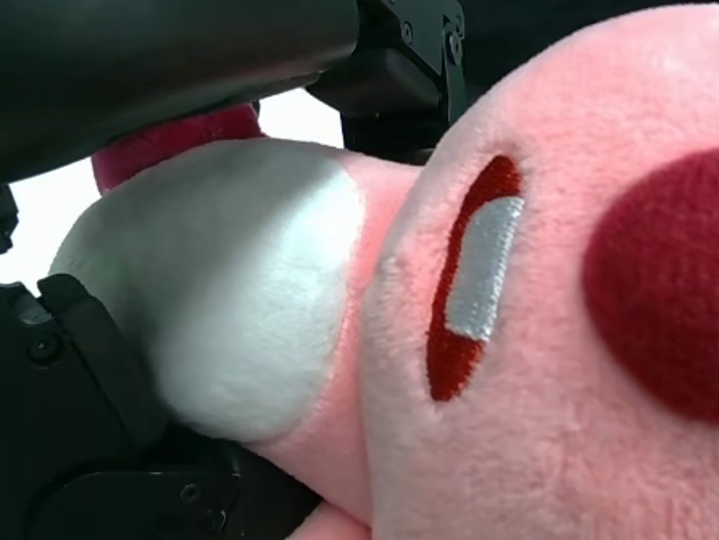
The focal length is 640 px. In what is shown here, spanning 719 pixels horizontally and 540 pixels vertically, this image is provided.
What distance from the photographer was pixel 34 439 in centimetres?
8.2

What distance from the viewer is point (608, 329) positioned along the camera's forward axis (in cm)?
6.7

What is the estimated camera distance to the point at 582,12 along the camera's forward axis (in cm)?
64.3

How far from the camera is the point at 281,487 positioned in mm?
100

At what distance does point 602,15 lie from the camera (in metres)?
0.640

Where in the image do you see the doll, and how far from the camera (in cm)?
(619, 369), 6.6 cm

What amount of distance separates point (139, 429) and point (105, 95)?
0.048 m

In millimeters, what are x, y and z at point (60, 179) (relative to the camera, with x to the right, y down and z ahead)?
(-150, -45, 319)

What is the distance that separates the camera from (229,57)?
0.071 meters

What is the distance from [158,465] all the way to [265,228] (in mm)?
37

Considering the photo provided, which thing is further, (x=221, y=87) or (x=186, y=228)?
(x=186, y=228)

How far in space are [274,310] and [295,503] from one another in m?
0.033

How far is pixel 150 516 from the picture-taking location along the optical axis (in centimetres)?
9.0

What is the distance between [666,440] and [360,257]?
4.4 centimetres

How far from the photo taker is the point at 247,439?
96mm

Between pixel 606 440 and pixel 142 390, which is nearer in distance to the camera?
pixel 606 440

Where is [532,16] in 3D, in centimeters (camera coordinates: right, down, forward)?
(18.4, -27.0, 65.8)

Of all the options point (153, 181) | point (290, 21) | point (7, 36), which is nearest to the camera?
point (7, 36)
